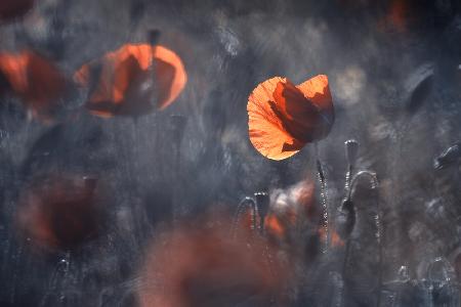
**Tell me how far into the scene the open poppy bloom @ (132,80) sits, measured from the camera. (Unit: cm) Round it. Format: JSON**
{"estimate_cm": 52}

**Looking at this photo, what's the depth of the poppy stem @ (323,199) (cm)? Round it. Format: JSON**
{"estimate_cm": 50}

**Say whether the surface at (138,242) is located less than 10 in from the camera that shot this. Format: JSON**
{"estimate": false}

